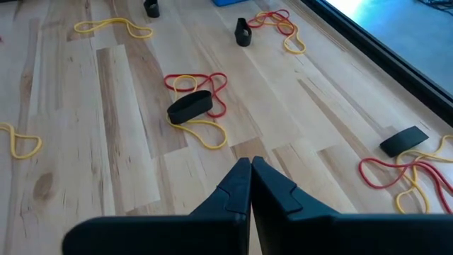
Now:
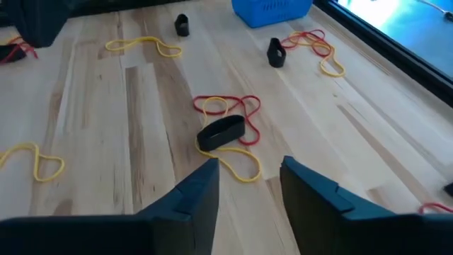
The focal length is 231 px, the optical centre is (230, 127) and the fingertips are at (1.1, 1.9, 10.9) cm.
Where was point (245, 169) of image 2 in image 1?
[212, 138]
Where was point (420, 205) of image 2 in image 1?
[359, 160]
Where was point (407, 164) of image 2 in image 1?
[353, 128]
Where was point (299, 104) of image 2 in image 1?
[263, 79]
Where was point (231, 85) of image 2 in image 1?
[200, 64]
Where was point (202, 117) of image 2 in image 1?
[172, 94]
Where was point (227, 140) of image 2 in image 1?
[196, 114]
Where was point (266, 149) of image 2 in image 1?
[232, 120]
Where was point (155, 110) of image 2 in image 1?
[128, 89]
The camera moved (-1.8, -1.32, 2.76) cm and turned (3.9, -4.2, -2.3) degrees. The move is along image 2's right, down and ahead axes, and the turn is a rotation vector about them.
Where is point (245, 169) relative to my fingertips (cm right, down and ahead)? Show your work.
In image 1: (212, 138)
Lens distortion: small
Without the rotation = (212, 138) rotated by (-3.9, 4.2, 2.3) degrees = (228, 153)
Shift in x = 228 - 245 = -17 px
Pixels from centre = 228 - 230 = -2 px
Depth = (focal length * move right - pixels from centre * move ahead) / shift = (231 * (-1.8) - (-2) * 2.76) / (-17) = (-415.8 - (-5.52)) / (-17) = -410.28 / (-17) = 24.1 cm
Right of the camera = (x - centre x) * depth / focal length = (245 - 230) * 24.1 / 231 = 1.6 cm
Down from the camera = (y - centre y) * depth / focal length = (169 - 127) * 24.1 / 231 = 4.4 cm
From the fingertips = (right, down, depth) - fingertips = (1.6, 4.4, 24.1) - (1.1, 1.9, 10.9) = (0.5, 2.5, 13.2) cm
Would closing now pinch that exact spot? no
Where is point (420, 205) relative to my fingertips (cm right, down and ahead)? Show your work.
In image 1: (359, 160)
Lens distortion: small
Without the rotation = (359, 160) rotated by (-3.9, 4.2, 2.3) degrees = (382, 184)
Shift in x = 382 - 420 = -38 px
Pixels from centre = 382 - 230 = 152 px
Depth = (focal length * move right - pixels from centre * move ahead) / shift = (231 * (-1.8) - 152 * 2.76) / (-38) = (-415.8 - 419.52) / (-38) = -835.32 / (-38) = 22.0 cm
Right of the camera ~ 18.3 cm
Down from the camera ~ 7.6 cm
From the fingertips = (right, down, depth) - fingertips = (18.3, 7.6, 22.0) - (1.1, 1.9, 10.9) = (17.2, 5.7, 11.1) cm
Would closing now pinch that exact spot? no
